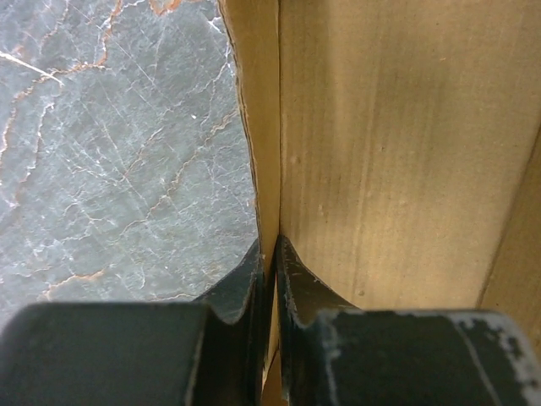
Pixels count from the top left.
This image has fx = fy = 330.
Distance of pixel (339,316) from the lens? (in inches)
1.3 inches.

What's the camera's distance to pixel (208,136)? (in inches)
5.8 inches.

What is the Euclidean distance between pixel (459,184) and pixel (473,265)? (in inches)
1.4 inches.

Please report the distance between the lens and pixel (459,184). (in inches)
4.7 inches.

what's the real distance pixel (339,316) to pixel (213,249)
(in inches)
5.8 inches.

